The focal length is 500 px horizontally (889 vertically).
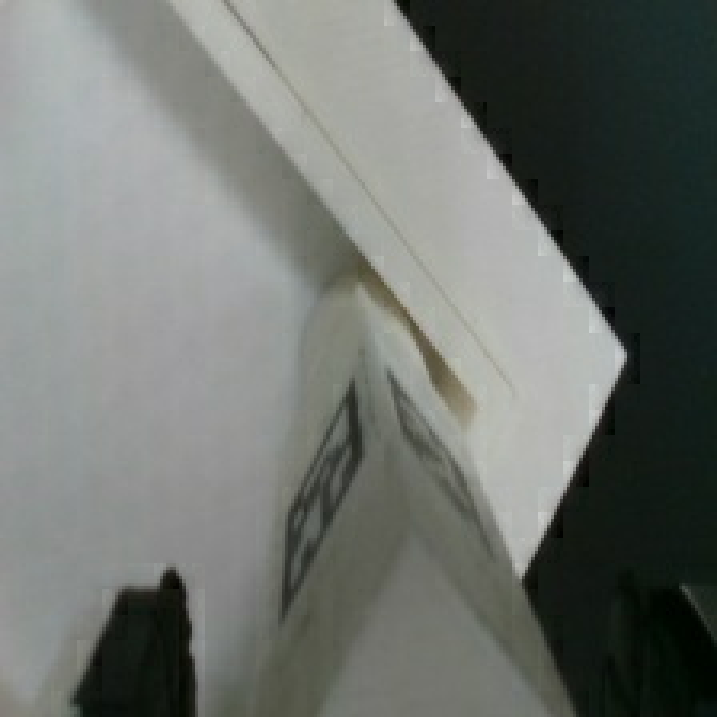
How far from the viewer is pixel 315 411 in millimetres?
93

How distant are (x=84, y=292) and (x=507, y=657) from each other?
121 millimetres

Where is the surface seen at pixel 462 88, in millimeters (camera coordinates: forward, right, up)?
(136, 27, 40)

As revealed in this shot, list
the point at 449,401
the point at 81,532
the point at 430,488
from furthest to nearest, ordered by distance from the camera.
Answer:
the point at 81,532, the point at 449,401, the point at 430,488

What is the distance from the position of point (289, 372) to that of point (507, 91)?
0.243 ft

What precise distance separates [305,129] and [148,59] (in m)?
0.048

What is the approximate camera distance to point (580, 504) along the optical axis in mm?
162

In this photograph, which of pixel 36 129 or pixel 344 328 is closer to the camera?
pixel 344 328

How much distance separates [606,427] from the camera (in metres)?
0.158

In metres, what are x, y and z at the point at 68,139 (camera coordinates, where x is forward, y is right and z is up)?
(0.128, -0.074, 0.030)

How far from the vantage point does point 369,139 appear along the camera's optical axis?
0.355ft

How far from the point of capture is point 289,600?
0.077 meters

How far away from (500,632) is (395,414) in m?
0.026

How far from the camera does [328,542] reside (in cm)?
7.4

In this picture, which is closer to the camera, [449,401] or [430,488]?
[430,488]

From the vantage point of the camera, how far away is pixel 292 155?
10.7 cm

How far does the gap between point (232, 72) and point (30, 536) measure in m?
0.101

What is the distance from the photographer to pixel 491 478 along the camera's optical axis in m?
0.125

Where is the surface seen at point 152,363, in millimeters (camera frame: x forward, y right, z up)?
(139, -58, -2)

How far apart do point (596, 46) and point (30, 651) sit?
19.0cm

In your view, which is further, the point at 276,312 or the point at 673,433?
the point at 673,433

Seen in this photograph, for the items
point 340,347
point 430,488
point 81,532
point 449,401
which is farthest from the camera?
point 81,532

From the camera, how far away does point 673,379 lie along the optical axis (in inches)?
6.20
